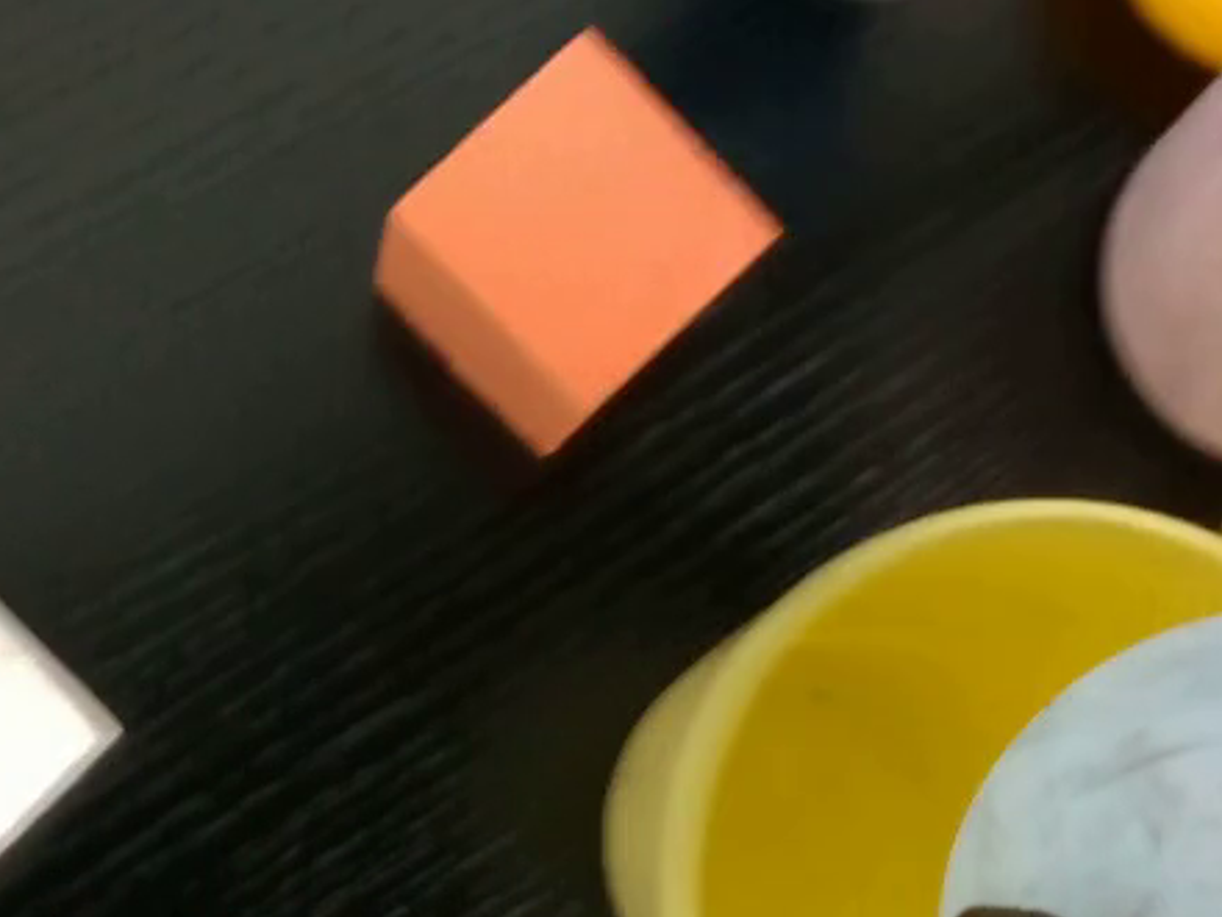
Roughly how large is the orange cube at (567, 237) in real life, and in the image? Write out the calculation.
Actual size: about 5.3 cm
Edge pixels: (441, 359), (686, 125)
Size in the image = sqrt((686 - 441)^2 + (359 - 125)^2) = 339 px
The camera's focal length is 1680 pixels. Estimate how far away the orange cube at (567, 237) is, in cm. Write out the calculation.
Distance from the camera = focal length * actual size / size in the image = 1680 * 5.3 / 339 = 26.3 cm
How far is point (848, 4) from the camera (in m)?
0.299
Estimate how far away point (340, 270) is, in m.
0.282
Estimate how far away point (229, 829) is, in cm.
26.5
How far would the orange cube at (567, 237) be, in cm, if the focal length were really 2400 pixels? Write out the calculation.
Distance from the camera = focal length * actual size / size in the image = 2400 * 5.3 / 339 = 37.5 cm
